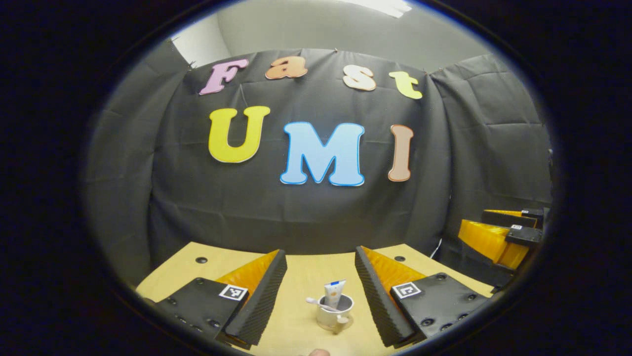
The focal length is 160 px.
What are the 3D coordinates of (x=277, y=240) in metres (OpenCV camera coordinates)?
(-0.157, 0.267, 0.565)

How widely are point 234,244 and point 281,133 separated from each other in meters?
0.55

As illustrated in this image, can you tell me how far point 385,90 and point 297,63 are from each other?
42.6 cm

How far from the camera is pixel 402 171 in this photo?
1.921 ft

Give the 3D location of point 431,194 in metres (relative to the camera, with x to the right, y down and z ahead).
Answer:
(0.540, 0.075, 0.606)

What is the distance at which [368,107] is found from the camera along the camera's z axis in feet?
1.87

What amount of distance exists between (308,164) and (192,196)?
0.51 meters

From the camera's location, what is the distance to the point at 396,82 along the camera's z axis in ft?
1.88

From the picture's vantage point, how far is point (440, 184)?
0.59m

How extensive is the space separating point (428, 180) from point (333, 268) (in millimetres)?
597

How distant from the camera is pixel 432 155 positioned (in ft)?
1.96

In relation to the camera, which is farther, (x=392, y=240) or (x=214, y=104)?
(x=392, y=240)

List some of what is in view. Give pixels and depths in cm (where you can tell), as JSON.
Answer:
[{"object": "wooden table", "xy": [301, 277], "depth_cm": 40.6}, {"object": "white toothbrush", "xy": [317, 302]}, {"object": "white cup", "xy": [332, 316]}, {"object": "white toothpaste tube", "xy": [334, 292]}]

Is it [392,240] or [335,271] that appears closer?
[335,271]

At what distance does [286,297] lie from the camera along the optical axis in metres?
0.30

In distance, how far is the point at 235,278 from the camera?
73 millimetres

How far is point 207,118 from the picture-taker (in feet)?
1.63
